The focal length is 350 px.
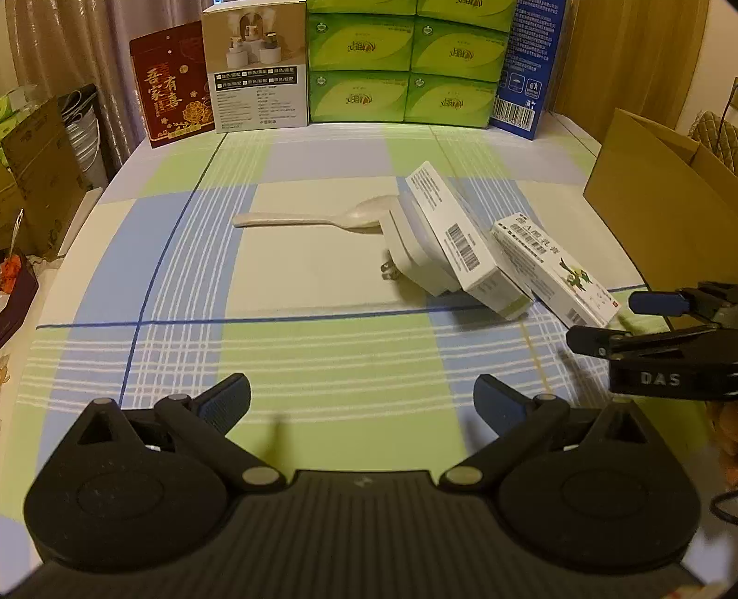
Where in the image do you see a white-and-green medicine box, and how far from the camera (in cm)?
(456, 239), 20.7 cm

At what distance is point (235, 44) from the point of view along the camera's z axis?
1.036 feet

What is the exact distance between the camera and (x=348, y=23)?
12.59 inches

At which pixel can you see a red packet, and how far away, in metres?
[172,86], 0.333 metres

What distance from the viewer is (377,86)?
15.56 inches

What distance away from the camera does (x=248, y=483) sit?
5.8 cm

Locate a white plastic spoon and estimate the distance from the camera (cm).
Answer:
(314, 219), 29.3 cm

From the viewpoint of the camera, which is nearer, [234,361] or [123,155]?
[234,361]

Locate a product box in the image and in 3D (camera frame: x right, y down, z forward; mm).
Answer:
(256, 67), at (-139, -289, 346)

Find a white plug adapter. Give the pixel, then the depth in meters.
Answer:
[412,258], 0.210 meters

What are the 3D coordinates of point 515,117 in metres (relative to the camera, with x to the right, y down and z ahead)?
(0.223, -0.275, 0.443)

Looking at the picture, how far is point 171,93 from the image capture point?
0.339 meters

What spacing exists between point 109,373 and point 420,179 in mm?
273

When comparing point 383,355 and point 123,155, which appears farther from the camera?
point 123,155

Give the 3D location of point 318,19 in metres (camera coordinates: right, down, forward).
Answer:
(-0.058, -0.332, 0.311)

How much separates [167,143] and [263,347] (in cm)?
37.0

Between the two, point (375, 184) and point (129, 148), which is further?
point (129, 148)

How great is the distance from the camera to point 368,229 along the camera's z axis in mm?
295

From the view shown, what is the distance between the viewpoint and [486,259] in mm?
190

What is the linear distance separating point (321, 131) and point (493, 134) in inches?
9.87

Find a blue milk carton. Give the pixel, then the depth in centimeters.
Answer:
(528, 67), 37.6 centimeters

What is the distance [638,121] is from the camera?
0.889ft

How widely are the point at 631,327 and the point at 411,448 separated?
0.225 metres
